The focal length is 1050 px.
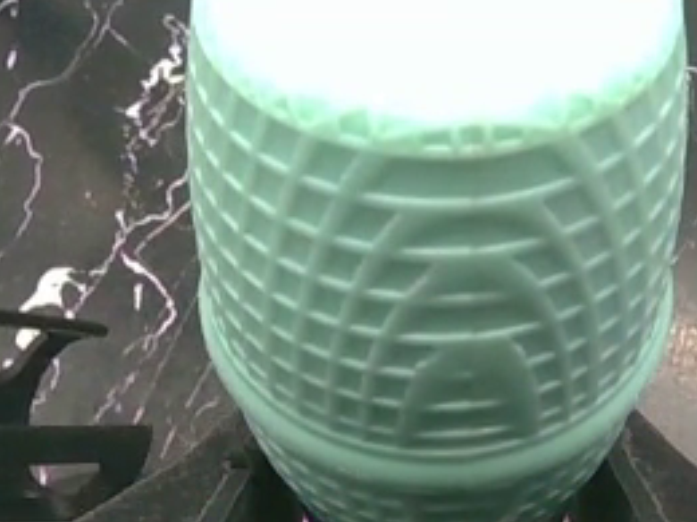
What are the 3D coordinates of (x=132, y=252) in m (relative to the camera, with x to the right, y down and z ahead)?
(-0.085, -0.003, 0.427)

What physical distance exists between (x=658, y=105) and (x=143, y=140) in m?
0.399

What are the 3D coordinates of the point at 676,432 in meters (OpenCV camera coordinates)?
(0.117, 0.061, 0.364)

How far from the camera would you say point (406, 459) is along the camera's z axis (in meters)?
0.087

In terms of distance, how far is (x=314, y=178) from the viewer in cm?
7.1

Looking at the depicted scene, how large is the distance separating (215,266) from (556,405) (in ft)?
0.098

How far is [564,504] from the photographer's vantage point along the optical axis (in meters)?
0.110

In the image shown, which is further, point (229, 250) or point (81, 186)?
point (81, 186)

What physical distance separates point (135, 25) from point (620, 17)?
0.439 meters

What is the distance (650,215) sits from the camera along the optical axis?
0.078 metres

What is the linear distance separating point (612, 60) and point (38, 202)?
0.403m

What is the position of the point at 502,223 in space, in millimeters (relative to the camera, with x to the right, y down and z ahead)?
(10, -3, 70)

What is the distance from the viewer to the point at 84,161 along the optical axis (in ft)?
1.483

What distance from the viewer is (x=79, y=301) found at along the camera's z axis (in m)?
0.420

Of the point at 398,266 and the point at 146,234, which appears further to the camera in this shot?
the point at 146,234

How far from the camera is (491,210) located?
7.0 centimetres

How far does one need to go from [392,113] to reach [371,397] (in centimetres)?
2.5

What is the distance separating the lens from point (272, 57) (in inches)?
2.74

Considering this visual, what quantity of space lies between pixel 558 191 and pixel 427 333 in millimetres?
15

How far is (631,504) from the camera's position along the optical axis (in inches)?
3.69

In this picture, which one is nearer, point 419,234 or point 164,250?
point 419,234
